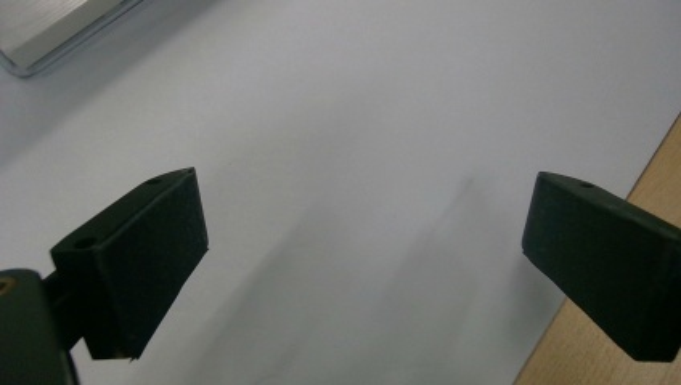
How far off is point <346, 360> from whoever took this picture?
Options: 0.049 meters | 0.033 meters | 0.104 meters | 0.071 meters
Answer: 0.104 meters
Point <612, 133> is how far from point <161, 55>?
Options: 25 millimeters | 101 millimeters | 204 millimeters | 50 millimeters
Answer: 204 millimeters
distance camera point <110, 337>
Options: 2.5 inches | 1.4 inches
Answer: 2.5 inches
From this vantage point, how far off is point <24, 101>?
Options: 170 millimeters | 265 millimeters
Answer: 170 millimeters
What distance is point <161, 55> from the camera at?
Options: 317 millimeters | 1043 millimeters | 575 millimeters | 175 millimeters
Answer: 175 millimeters
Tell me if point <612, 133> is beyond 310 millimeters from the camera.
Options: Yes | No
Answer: No
